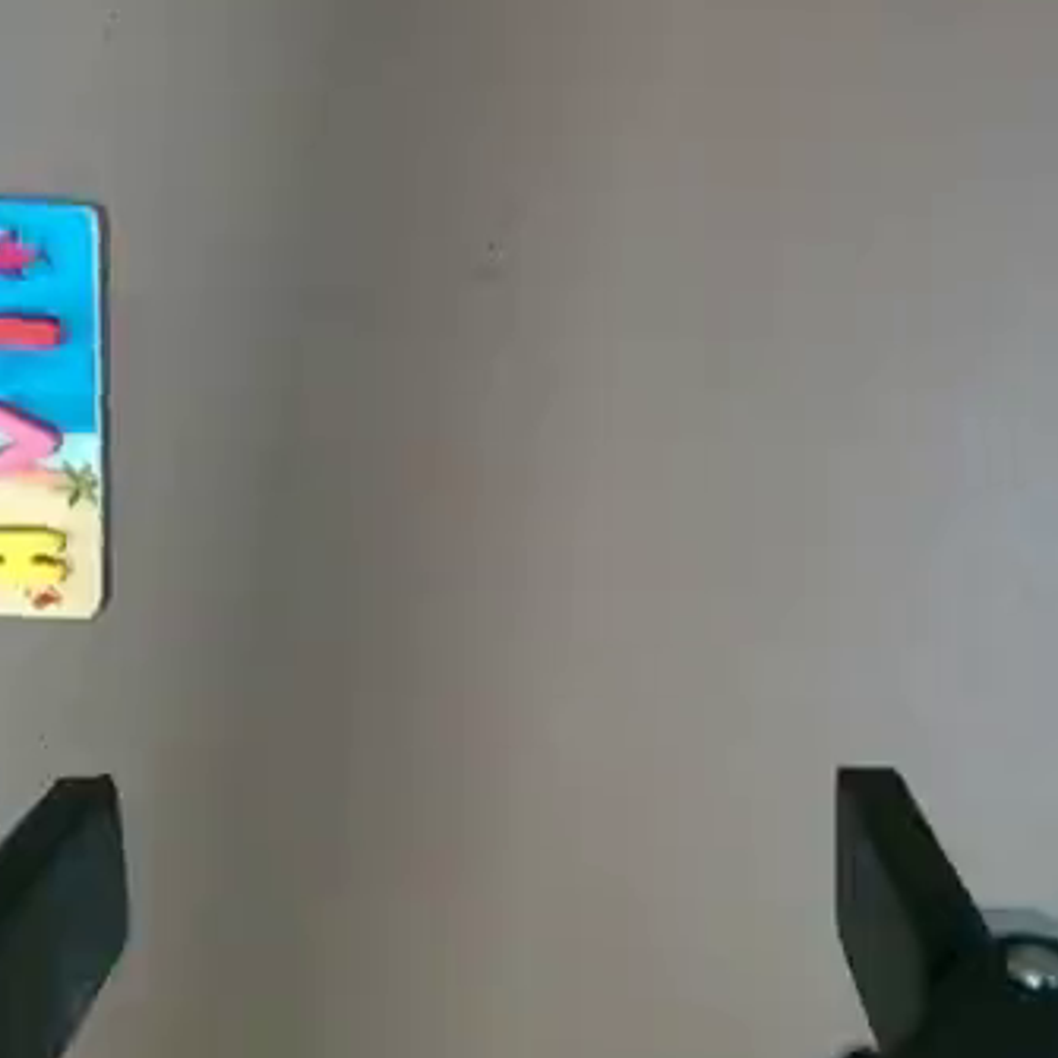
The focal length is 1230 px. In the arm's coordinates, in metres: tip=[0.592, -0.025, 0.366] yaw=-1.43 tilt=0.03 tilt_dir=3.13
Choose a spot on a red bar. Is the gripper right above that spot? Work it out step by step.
Red bar: pixel (1, 330)
Going straight down, the gripper lands at: (543, 352)
Offset right in the picture ≈ -0.227 m
Offset up in the picture ≈ 0.012 m
Picture right, in the arm's axes = (cos(yaw), sin(yaw)) = (cos(-1.43), sin(-1.43)) = (0.140, -0.990)
Picture up, in the arm's axes = (-sin(yaw), cos(yaw)) = (0.990, 0.140)
Move = offset right × picture right + offset up × picture up = -0.227 × (0.140, -0.990) + 0.012 × (0.990, 0.140) = (-0.020, 0.226) m
Target = tip + move = (0.592, -0.025) + (-0.020, 0.226) = (0.572, 0.201) m
Distance to move = √((-0.020)² + 0.226²) = 0.227 m
Lined up (within 0.02 m)? 0.227 ≥ 0.02, so no
